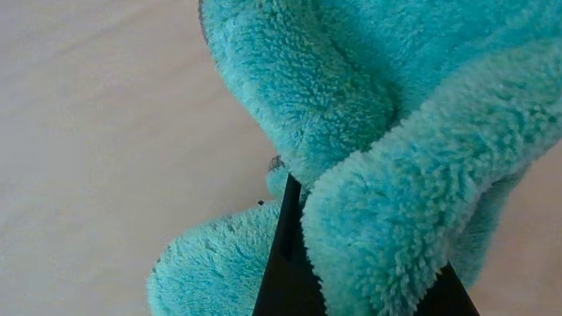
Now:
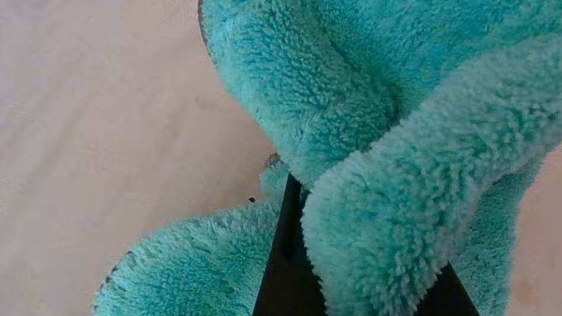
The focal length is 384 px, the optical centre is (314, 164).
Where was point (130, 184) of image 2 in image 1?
out of view
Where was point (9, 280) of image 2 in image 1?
out of view
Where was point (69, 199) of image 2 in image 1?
out of view
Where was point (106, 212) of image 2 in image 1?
out of view
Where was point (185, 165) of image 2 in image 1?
out of view
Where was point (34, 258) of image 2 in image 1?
out of view
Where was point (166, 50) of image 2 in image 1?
out of view
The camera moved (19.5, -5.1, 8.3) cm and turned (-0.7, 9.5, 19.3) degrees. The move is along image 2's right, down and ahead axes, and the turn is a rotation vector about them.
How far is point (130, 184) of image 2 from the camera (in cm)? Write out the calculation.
In image 1: out of view, so can't triangulate
Estimated depth ≈ 14.3 cm
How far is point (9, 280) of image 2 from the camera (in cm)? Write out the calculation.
In image 1: out of view, so can't triangulate
Estimated depth ≈ 12.3 cm
